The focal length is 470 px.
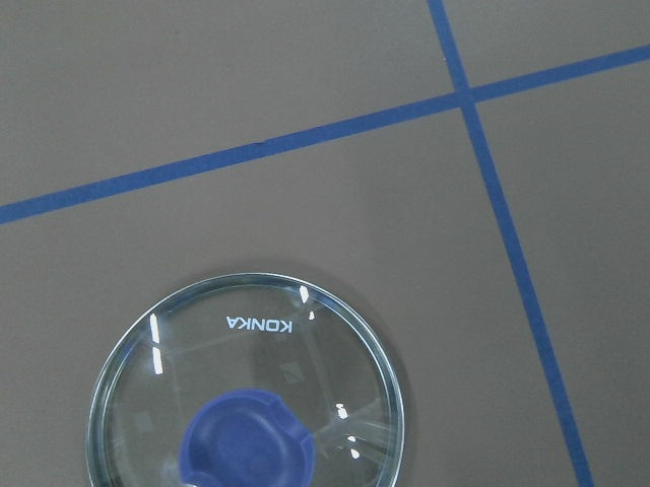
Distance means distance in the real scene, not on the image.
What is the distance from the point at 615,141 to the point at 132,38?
315mm

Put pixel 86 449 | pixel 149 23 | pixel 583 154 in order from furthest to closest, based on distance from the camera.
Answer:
pixel 583 154 → pixel 149 23 → pixel 86 449

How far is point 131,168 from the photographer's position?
10.91 inches

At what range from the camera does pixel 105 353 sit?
0.268m

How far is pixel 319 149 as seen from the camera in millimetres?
290

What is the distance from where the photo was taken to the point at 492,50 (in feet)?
1.010

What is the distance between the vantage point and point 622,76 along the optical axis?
1.039ft

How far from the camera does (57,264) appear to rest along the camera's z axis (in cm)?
26.9

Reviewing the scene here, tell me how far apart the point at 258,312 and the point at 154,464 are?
0.102 meters

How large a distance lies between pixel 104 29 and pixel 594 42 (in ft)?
1.037

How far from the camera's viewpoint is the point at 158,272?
275 millimetres

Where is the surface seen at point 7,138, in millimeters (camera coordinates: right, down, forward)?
(-183, -62, 271)

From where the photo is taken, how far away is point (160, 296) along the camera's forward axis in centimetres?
27.4

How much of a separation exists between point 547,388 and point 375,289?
0.125 meters

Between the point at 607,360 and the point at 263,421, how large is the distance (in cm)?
22.3

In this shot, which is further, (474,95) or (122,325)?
(474,95)

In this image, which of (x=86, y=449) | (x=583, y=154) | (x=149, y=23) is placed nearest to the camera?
(x=86, y=449)

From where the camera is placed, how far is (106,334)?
0.882 ft

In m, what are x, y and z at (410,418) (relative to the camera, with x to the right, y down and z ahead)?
(0.052, 0.104, 0.283)

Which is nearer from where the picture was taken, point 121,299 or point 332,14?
point 121,299

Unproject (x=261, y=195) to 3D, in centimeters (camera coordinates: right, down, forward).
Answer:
(-3.8, -3.0, 28.4)

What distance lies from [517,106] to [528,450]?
0.218 m

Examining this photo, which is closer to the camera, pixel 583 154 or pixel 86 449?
pixel 86 449
